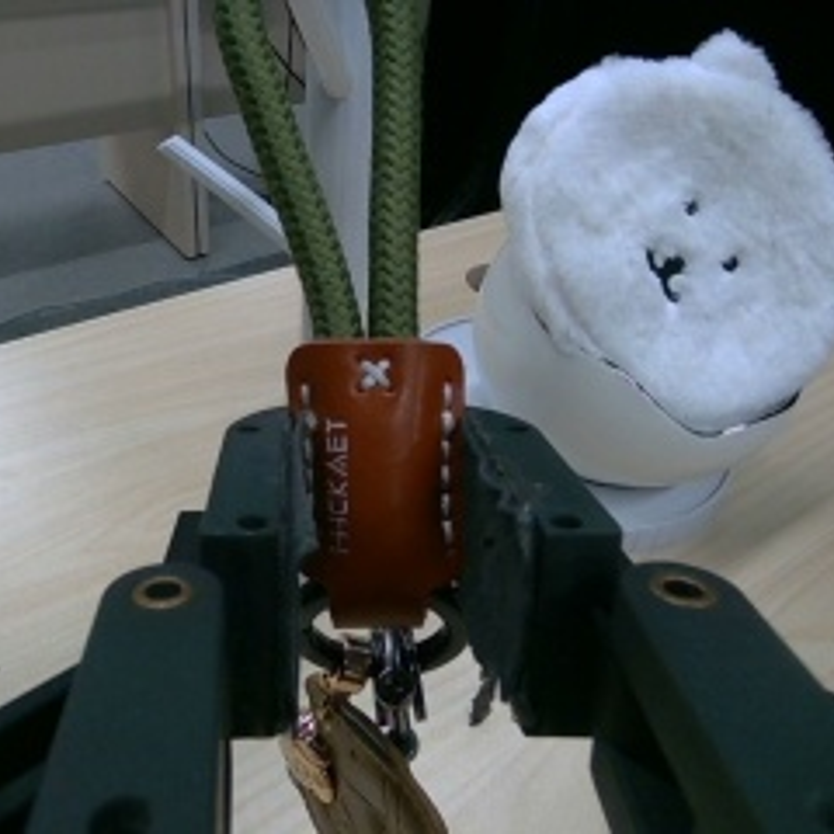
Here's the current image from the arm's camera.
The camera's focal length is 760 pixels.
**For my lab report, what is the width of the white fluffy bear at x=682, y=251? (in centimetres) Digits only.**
12.9

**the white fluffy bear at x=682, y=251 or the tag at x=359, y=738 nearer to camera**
tag

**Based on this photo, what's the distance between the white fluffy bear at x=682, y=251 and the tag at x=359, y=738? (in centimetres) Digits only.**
25.2

